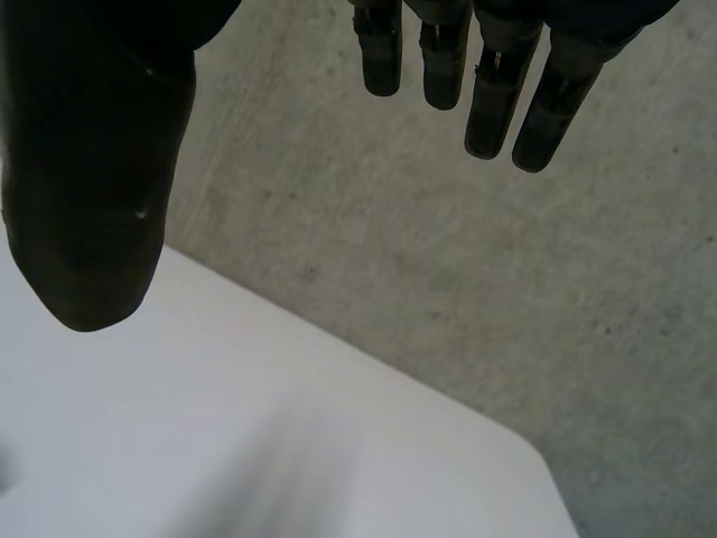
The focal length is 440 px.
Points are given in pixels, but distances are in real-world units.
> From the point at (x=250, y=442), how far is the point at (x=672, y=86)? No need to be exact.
683 mm
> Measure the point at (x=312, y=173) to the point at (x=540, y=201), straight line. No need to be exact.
333 mm
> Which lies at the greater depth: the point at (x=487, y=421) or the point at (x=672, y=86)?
the point at (x=487, y=421)
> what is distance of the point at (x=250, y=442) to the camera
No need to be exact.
460 mm
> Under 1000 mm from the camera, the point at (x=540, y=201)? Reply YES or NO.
YES
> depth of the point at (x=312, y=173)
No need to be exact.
661 mm
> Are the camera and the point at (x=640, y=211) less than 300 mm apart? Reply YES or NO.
NO
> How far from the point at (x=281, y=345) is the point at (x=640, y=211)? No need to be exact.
532 mm
